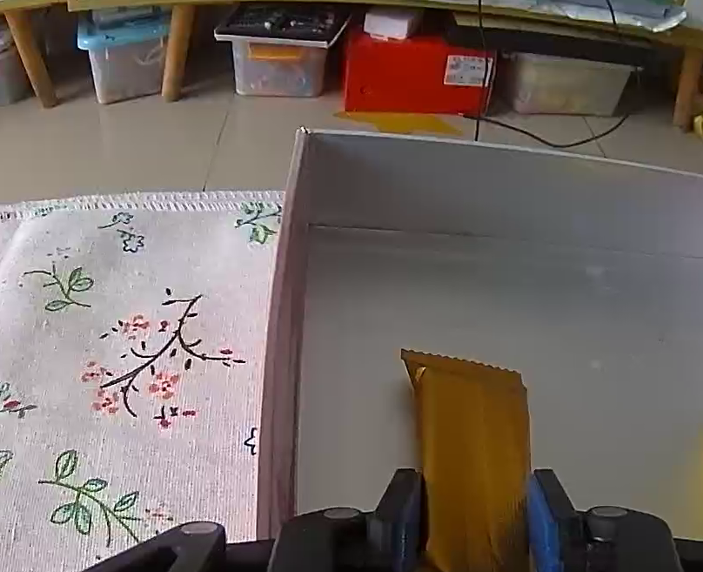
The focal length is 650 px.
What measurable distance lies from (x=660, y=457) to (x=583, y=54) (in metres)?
0.71

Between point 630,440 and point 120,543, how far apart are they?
0.14 meters

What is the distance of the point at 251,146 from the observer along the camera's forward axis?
30.45 inches

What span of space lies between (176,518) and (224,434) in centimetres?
2.6

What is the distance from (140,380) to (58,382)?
25mm

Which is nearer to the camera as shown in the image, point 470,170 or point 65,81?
point 470,170

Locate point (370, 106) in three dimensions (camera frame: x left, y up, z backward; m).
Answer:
(-0.019, 0.232, -0.818)

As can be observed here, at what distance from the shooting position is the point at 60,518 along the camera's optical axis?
0.14m

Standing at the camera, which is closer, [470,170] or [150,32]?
[470,170]

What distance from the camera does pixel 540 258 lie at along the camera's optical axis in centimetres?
21.0

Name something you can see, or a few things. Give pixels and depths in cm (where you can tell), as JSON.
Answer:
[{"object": "floral tablecloth", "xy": [1, 353], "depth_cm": 17.2}, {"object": "orange-brown snack bar", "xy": [475, 431]}]

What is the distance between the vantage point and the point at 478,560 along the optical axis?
11.7cm

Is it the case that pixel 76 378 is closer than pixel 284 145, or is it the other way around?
pixel 76 378

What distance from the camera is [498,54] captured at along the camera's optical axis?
2.570 ft

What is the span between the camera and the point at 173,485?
0.481ft

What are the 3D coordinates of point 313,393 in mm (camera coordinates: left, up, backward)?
(10, -27, -166)

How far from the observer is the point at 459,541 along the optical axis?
0.392ft

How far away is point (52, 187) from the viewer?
2.356ft
